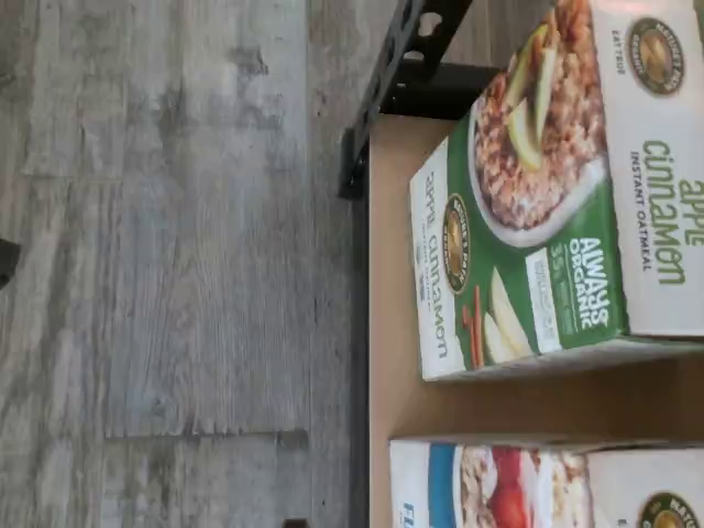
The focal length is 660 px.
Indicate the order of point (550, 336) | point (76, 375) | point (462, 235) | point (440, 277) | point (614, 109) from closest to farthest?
point (614, 109), point (550, 336), point (462, 235), point (440, 277), point (76, 375)

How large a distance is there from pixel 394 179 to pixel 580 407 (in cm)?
18.0

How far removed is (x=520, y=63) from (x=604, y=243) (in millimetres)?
94

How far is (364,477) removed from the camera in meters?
0.399

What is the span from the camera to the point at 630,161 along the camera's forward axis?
21.6 cm

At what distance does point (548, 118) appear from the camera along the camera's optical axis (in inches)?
9.56

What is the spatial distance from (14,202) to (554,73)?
0.379 m

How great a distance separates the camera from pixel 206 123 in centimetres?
49.7

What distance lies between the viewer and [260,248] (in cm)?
48.1

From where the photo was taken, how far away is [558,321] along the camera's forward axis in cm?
23.5

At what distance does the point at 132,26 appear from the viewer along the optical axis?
50.6cm

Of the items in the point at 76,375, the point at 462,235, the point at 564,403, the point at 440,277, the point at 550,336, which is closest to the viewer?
the point at 550,336

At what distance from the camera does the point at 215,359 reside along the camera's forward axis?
0.456 m

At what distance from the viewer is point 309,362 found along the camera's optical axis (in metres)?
0.467

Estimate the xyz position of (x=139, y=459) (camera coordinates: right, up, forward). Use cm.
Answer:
(-14.4, -11.8, 43.2)

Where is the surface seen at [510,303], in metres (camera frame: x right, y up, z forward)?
(0.061, -0.011, 0.270)

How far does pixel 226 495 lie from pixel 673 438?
0.930 feet

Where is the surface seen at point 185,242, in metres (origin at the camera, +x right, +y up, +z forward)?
(-0.125, 0.024, 0.472)

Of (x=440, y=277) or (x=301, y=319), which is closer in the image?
(x=440, y=277)

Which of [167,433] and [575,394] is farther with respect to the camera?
[167,433]

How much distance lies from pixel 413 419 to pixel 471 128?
17.2 centimetres

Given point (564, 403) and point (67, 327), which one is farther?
point (67, 327)
